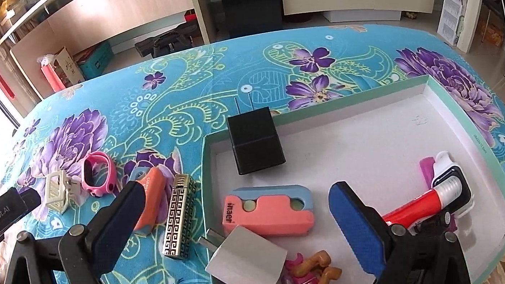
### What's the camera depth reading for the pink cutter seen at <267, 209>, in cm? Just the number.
15.6

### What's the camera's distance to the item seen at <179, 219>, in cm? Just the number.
16.7

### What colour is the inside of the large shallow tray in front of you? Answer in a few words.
White or pale grey

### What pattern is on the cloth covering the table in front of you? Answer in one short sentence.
The cloth has purple flowers and swirling leafy designs on a blue background.

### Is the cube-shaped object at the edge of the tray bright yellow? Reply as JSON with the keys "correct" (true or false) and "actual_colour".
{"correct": false, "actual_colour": "black"}

